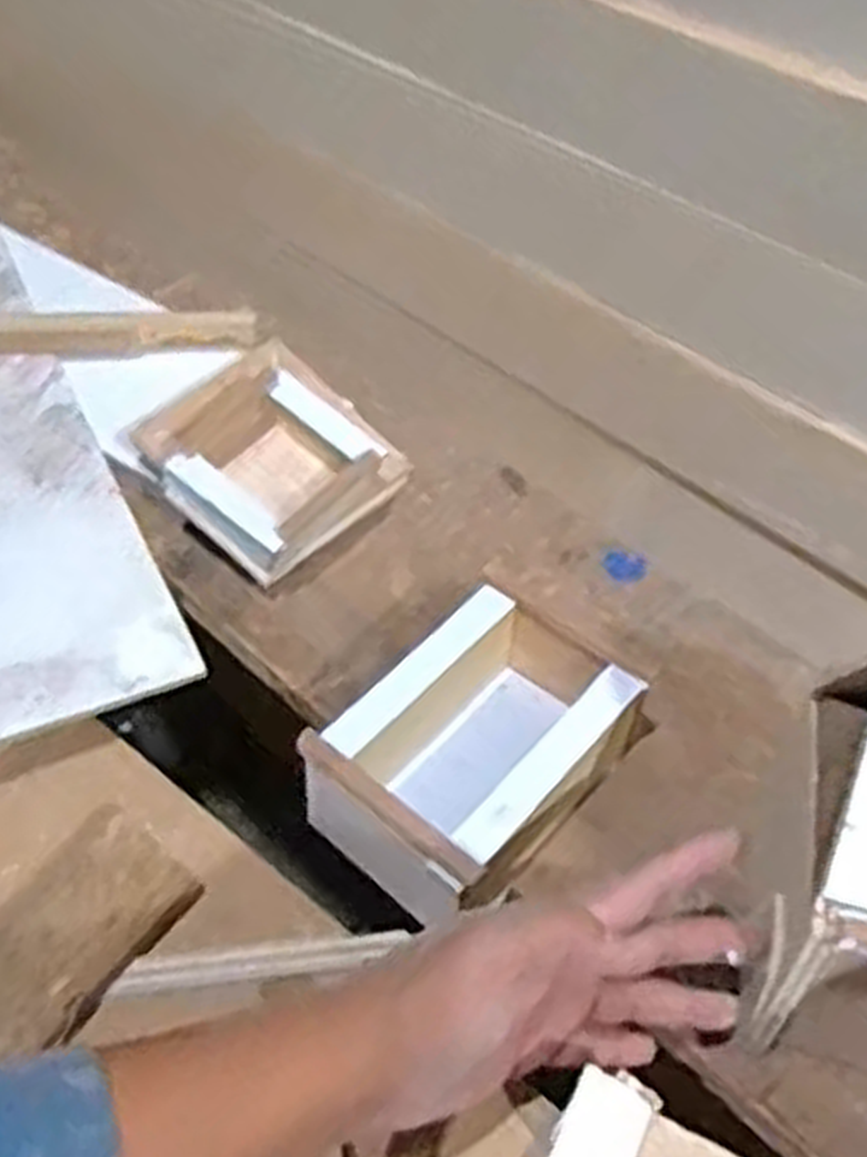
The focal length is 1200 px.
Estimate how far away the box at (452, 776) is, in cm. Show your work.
Edges: (569, 635), (356, 866)
Actual span ≈ 14.5 cm
Span in the image = √((569 - 356)² + (866 - 635)²) = 314 px
Depth = focal length × actual span / span in the image = 1200 × 14.5 / 314 = 55.4 cm
